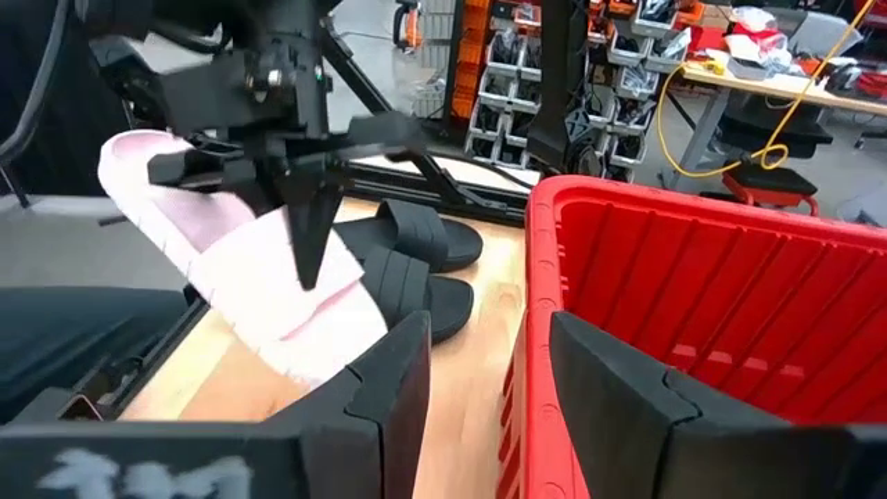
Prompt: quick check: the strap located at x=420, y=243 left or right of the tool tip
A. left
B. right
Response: A. left

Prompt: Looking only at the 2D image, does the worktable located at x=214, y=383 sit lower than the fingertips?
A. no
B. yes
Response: B. yes

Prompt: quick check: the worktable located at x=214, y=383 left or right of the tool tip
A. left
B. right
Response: A. left

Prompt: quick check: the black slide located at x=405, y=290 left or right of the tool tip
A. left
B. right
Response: A. left

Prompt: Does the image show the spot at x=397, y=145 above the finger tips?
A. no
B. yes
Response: B. yes

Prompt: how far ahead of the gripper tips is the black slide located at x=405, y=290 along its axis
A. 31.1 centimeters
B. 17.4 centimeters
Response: A. 31.1 centimeters

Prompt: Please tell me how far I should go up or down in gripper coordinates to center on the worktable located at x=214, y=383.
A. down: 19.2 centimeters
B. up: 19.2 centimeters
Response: A. down: 19.2 centimeters

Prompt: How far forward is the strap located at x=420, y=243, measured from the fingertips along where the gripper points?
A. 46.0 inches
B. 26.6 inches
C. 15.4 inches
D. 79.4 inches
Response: C. 15.4 inches

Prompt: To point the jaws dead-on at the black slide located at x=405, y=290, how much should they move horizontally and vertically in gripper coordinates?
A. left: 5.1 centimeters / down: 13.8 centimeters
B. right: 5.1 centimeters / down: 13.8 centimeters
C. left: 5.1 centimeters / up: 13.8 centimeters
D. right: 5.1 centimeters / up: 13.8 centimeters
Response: A. left: 5.1 centimeters / down: 13.8 centimeters

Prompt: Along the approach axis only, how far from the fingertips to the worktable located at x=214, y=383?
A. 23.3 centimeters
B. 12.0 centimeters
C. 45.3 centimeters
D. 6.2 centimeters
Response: A. 23.3 centimeters

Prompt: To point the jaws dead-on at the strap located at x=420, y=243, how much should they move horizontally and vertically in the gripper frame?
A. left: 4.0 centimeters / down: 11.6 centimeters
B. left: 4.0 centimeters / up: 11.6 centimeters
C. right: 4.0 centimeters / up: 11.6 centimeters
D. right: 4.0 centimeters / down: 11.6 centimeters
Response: A. left: 4.0 centimeters / down: 11.6 centimeters

